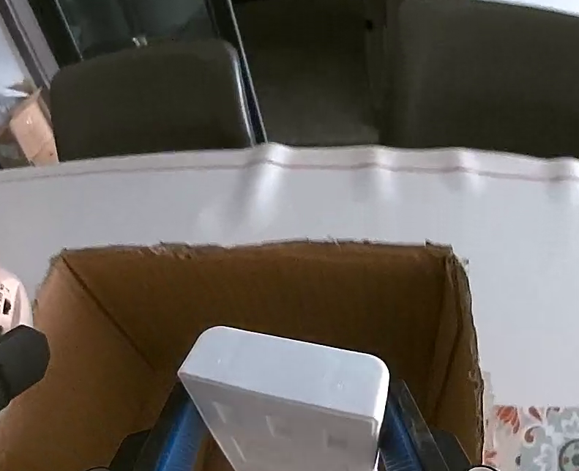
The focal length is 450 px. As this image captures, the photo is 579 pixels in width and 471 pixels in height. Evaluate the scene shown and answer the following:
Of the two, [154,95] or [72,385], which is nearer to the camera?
[72,385]

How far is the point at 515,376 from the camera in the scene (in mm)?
301

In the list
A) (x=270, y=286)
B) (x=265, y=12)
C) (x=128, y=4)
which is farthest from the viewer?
(x=265, y=12)

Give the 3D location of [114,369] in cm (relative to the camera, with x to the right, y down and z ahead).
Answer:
(-13.2, 9.8, 31.0)

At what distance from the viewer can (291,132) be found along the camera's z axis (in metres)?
1.815

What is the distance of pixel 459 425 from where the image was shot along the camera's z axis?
166mm

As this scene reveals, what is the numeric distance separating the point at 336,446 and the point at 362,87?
79.79 inches

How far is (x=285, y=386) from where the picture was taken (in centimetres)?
9.6

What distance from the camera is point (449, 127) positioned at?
0.623 meters

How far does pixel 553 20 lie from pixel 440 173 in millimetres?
319

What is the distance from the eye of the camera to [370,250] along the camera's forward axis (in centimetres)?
21.2

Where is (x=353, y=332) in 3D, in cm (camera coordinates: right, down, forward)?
(3.7, 5.6, 25.7)

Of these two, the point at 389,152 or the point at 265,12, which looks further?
the point at 265,12

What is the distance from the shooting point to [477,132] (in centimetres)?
60.9

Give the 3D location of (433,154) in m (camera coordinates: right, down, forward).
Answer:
(0.161, -0.092, 0.485)

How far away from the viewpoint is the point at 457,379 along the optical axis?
181 millimetres

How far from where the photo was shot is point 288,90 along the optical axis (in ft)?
6.764

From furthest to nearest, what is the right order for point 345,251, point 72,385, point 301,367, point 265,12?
1. point 265,12
2. point 72,385
3. point 345,251
4. point 301,367

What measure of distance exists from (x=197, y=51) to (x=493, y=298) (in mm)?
465

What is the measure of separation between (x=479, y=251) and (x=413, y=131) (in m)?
0.311

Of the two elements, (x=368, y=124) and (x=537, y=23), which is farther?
(x=368, y=124)

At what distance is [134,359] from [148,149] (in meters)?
0.380

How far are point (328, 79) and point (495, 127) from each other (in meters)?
1.598
